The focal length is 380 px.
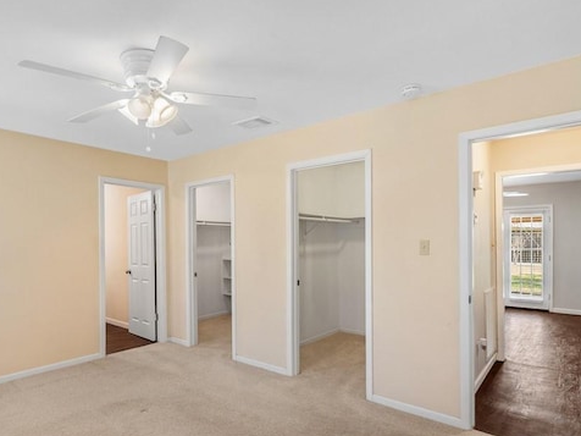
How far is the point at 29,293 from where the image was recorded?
140 inches

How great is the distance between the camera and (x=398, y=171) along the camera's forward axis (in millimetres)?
3121

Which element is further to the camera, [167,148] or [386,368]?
[167,148]

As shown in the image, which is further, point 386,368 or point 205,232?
point 205,232

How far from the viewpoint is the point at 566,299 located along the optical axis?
7.36 metres

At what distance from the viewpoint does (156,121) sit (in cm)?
235

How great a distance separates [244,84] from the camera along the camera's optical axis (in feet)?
8.79

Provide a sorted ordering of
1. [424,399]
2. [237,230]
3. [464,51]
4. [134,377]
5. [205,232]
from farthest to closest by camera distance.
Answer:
[205,232] → [237,230] → [134,377] → [424,399] → [464,51]

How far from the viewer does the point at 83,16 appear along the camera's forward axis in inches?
70.6

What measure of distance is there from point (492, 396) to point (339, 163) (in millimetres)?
2406

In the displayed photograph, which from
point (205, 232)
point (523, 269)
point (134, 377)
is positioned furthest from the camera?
point (523, 269)

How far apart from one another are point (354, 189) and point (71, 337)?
3.94m

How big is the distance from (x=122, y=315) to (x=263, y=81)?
4551mm

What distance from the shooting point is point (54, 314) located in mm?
3728

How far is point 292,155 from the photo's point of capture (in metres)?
3.77

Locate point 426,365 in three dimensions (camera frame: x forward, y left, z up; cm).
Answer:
(292, -102, -112)

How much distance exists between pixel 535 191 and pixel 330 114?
6215 millimetres

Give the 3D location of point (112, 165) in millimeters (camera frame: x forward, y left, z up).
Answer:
(4382, 2141, 630)

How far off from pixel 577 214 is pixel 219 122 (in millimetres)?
7100

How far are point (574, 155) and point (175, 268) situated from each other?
14.9 ft

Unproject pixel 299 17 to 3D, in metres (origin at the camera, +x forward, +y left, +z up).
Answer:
(1.92, -0.04, 0.99)

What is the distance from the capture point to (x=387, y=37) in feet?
7.02

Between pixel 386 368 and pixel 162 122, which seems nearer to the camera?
pixel 162 122
